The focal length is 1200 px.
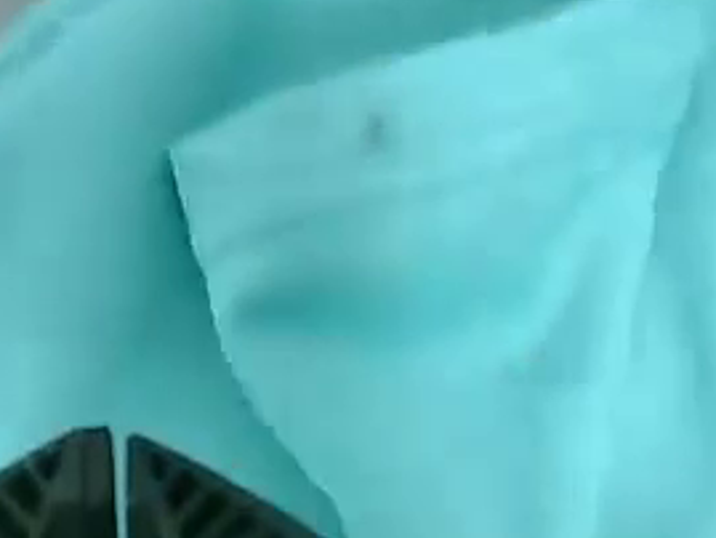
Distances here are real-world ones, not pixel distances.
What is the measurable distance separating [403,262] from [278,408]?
0.097ft

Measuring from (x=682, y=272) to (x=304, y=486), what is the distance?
0.216 feet

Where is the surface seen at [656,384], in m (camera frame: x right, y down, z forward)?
(0.044, 0.017, 0.191)

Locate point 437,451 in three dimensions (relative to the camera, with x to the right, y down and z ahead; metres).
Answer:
(0.012, 0.027, 0.184)

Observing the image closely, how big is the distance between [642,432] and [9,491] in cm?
10.6

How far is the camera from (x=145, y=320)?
0.185 m

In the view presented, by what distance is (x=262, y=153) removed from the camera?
0.175 meters

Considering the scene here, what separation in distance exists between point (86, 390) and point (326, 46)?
0.219 feet

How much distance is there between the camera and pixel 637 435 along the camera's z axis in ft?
0.622

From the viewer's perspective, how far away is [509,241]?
0.187 metres

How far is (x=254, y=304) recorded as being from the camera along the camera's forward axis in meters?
0.183

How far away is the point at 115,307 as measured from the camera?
0.605ft

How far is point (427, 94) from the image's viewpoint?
17.4 centimetres

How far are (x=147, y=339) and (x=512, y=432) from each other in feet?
0.187

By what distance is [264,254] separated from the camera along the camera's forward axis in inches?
7.08

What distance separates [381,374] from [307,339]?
12 millimetres

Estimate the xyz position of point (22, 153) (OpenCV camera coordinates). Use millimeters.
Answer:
(-51, -18, 179)

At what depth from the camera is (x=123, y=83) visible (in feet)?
0.605
